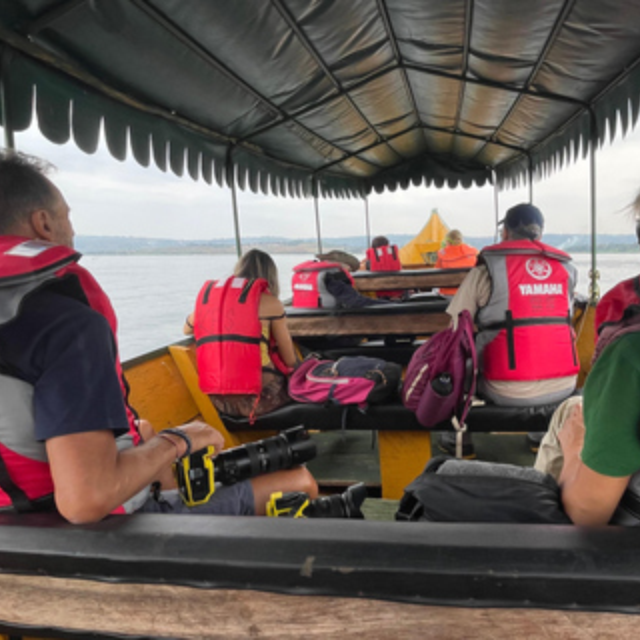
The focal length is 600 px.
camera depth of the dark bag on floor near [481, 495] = 108.4 cm
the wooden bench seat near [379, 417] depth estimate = 196.7 cm
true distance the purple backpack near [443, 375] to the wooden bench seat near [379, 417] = 29.4 cm
